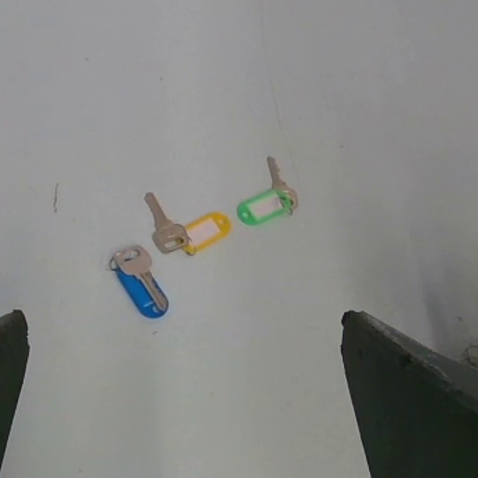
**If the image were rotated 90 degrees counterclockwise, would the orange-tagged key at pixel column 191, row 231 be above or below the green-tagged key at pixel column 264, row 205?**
below

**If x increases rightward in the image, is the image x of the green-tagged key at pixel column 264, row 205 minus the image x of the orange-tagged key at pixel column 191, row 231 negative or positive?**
positive

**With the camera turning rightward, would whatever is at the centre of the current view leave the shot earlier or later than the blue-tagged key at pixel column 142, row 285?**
later

